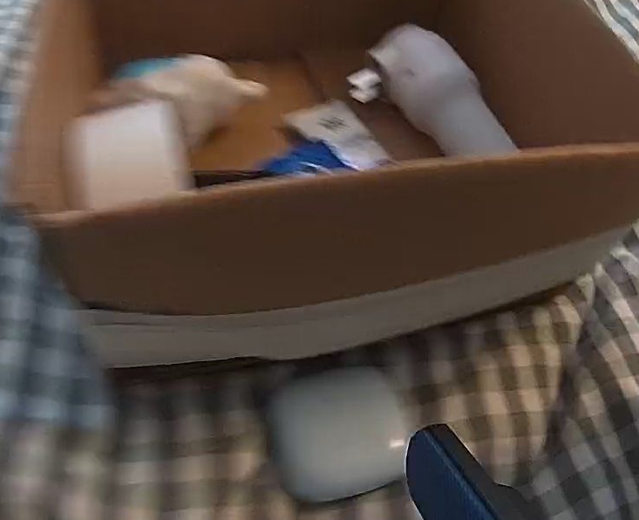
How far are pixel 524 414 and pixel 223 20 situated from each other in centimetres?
23.7

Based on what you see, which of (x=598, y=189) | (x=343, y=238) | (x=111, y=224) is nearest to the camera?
(x=111, y=224)

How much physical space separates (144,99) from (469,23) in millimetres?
190

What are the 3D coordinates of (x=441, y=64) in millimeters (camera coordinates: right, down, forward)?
(64, -94, 248)

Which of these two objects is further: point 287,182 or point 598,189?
point 598,189

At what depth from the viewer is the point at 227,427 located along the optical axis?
18.3cm

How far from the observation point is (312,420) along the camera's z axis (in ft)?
0.606

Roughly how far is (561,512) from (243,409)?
0.129 meters

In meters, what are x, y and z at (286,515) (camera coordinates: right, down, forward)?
(-0.008, 0.086, 0.168)

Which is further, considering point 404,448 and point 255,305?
point 404,448

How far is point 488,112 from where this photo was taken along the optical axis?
25.0 cm

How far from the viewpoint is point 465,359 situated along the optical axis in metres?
0.218

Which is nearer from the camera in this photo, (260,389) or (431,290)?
(431,290)

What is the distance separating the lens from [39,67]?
121 mm

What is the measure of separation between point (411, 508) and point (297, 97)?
0.664ft

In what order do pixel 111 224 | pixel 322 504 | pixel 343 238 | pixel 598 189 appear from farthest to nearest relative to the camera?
pixel 322 504 → pixel 598 189 → pixel 343 238 → pixel 111 224

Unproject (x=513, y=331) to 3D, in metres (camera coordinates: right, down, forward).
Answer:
(0.088, 0.031, 0.228)

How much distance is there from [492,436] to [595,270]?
115 mm

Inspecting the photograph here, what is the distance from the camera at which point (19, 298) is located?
0.597 ft

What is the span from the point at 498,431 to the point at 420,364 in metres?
0.043

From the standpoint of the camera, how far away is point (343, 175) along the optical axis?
109mm

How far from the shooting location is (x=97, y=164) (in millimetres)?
142

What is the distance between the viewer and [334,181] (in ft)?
0.356
